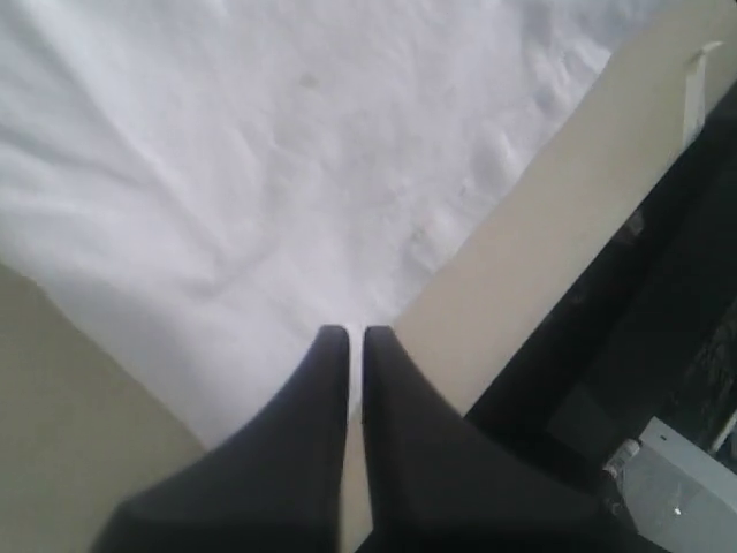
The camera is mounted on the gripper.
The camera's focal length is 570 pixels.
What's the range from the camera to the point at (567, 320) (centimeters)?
33.6 centimeters
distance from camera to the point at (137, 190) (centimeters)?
15.7 centimeters
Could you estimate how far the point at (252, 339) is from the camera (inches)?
7.3 inches
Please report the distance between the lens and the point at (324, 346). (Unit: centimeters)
11.5 centimeters
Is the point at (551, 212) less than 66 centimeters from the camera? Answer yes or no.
yes
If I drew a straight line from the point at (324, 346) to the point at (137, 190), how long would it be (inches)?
3.1 inches
